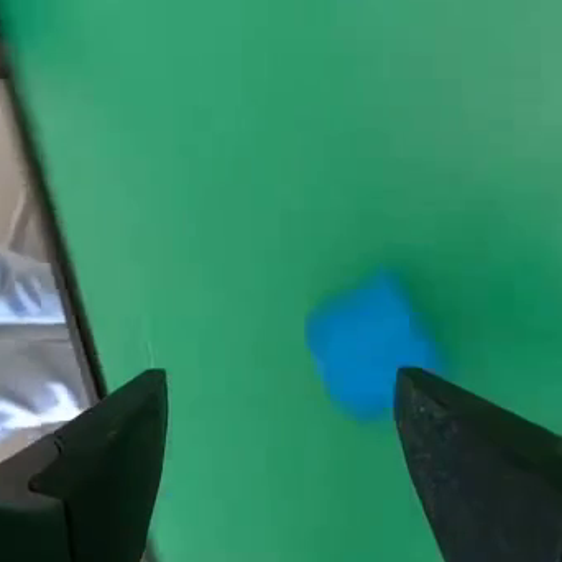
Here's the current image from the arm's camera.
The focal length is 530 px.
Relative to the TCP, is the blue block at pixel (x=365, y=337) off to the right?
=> Yes.
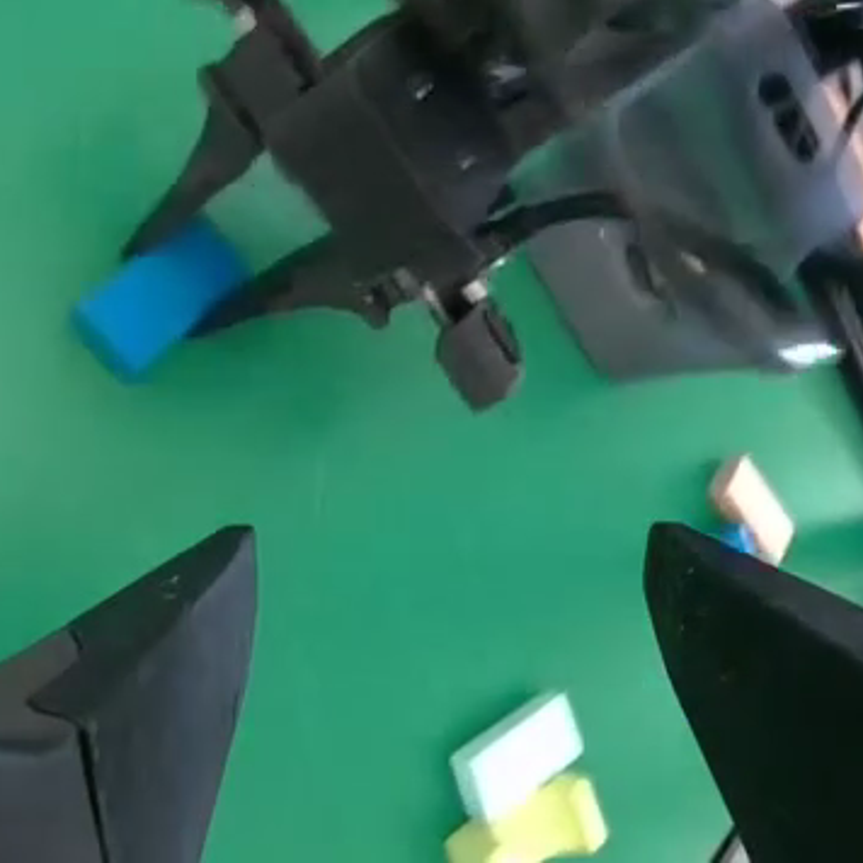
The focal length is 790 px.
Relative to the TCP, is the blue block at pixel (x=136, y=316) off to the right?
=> No.
